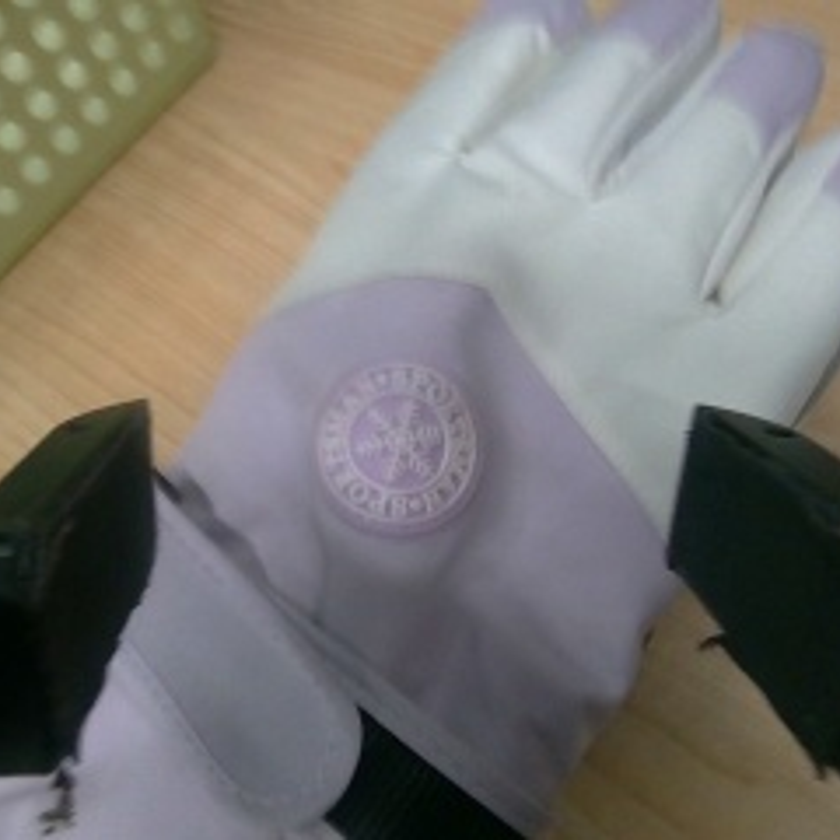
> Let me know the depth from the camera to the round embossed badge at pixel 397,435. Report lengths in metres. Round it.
0.13 m
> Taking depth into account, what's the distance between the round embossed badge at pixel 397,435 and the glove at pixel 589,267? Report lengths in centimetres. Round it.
5 cm
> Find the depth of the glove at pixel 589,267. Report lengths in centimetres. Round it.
14 cm
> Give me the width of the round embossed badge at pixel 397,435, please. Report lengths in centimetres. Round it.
3 cm
